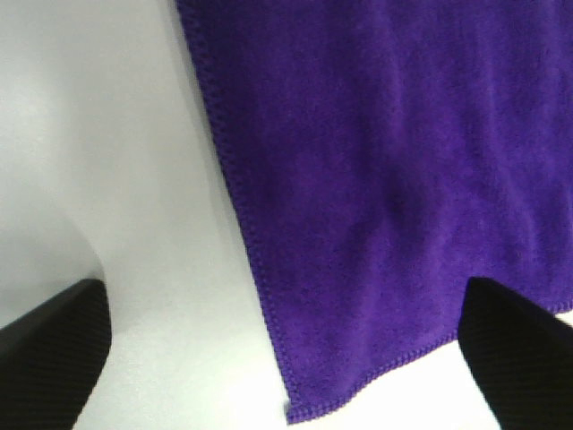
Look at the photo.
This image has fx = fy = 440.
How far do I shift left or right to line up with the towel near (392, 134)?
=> right by 3.3 centimeters
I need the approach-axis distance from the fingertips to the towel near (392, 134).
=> 3.0 centimeters
